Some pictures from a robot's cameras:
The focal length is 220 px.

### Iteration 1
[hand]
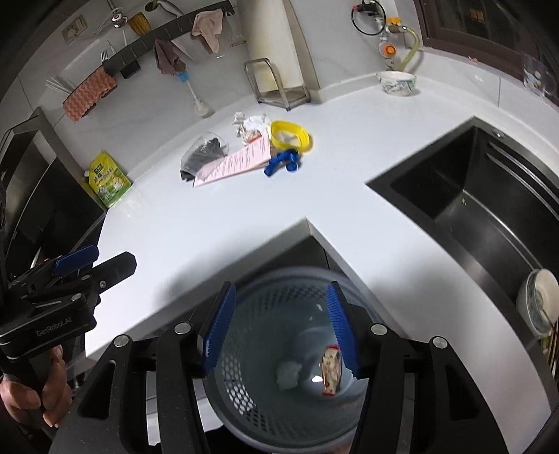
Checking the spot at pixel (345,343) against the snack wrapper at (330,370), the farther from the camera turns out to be the snack wrapper at (330,370).

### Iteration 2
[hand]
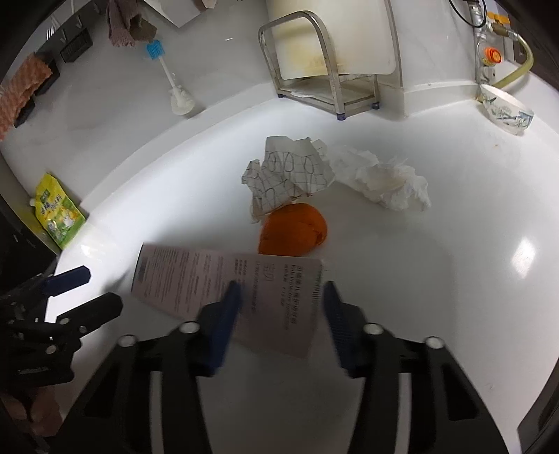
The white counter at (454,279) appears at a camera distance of 10.5 cm.
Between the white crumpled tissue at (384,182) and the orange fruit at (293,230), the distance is 7.3 cm.
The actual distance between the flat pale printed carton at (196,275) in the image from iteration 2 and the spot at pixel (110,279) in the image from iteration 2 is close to 16.1 cm.
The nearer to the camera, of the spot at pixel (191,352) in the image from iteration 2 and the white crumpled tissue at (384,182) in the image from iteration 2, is the spot at pixel (191,352) in the image from iteration 2.
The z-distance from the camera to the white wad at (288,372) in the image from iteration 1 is 41.0 cm.
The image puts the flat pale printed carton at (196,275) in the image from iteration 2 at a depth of 14.3 cm.
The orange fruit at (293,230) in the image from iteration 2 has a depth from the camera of 13.4 cm.
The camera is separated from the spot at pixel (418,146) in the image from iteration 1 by 28.9 cm.
